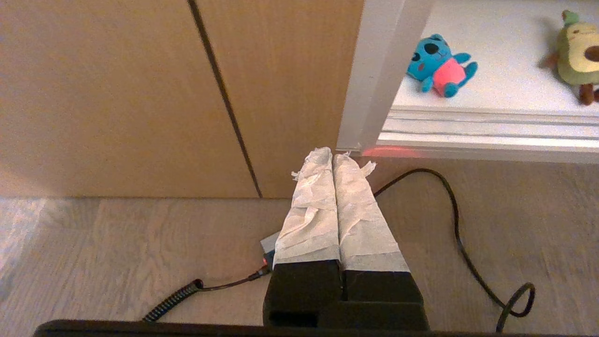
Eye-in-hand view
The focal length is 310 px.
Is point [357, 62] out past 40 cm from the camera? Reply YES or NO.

YES

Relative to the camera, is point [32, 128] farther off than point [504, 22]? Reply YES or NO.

NO

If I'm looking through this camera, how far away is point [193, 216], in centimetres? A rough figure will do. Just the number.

74

